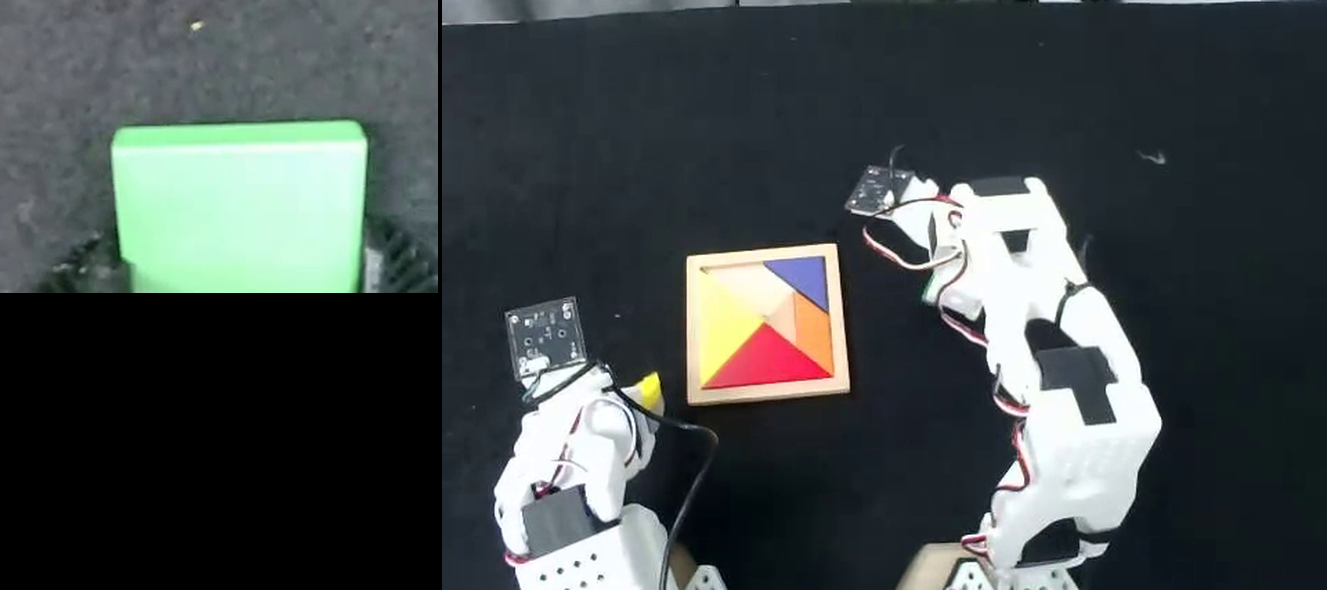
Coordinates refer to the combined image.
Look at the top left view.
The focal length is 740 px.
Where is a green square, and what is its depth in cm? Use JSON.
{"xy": [237, 200], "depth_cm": 10.5}
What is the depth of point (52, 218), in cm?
12.0
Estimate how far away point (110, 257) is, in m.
0.111
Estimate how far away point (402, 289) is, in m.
0.106
